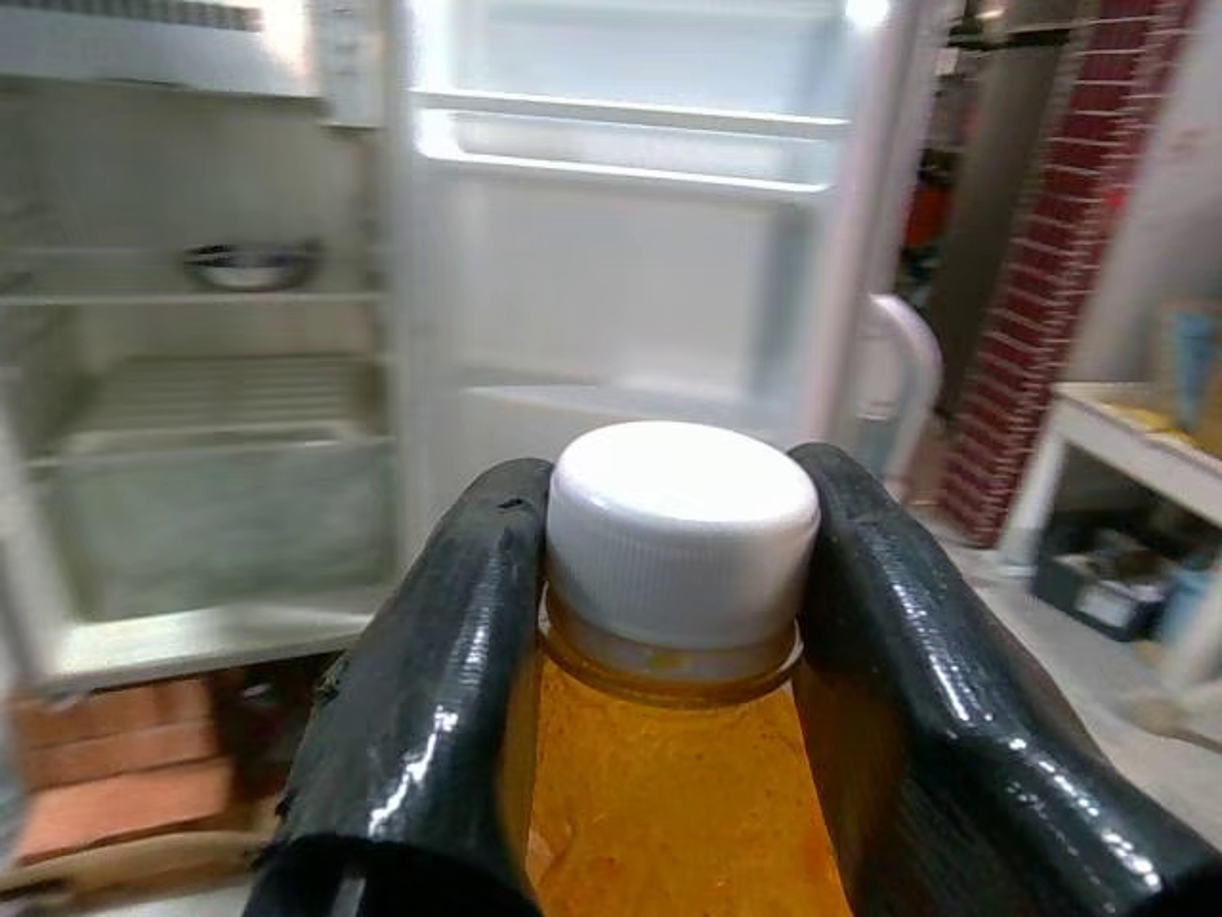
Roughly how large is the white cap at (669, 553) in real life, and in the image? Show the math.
Actual size ≈ 2.6 cm
Opposite edges: (549, 549), (807, 558)
Size in pixels = √((807 − 549)² + (558 − 549)²) = 258 px
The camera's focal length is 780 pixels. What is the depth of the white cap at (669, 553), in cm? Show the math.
Distance = focal length × actual size / size in pixels = 780 × 2.6 / 258 = 7.9 cm
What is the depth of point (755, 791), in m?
0.086
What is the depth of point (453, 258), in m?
0.667
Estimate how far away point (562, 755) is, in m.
0.086
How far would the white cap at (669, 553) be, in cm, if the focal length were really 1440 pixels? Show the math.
Distance = focal length × actual size / size in pixels = 1440 × 2.6 / 258 = 14.5 cm
